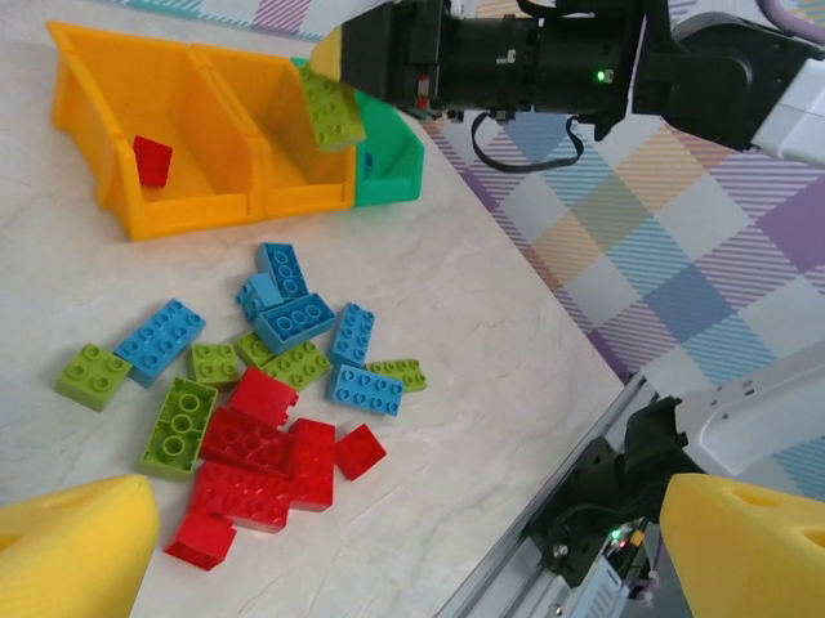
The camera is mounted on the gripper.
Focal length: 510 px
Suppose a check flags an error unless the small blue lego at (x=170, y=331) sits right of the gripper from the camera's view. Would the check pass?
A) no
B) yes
A)
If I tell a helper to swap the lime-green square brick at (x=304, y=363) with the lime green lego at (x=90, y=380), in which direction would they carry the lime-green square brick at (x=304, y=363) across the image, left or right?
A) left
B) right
A)
